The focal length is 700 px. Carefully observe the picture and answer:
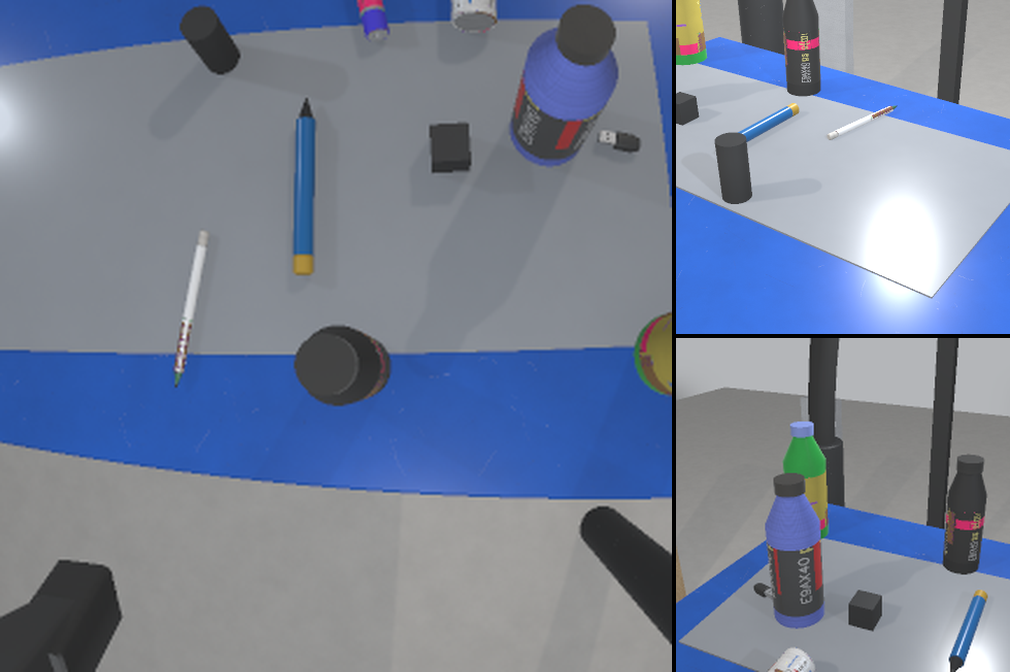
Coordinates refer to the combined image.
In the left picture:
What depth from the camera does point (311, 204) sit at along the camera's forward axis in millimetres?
479

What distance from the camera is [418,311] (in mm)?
475

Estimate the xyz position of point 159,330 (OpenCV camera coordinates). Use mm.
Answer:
(-128, -3, 502)

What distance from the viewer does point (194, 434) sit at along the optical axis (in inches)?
19.53

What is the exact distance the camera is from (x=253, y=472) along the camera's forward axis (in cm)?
48.8

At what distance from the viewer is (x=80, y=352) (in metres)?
0.51

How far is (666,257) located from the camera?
1.477 feet

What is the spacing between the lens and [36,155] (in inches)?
20.78

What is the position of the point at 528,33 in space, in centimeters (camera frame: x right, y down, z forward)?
(14.2, -22.3, 47.2)

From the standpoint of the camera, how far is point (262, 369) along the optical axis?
49.1cm
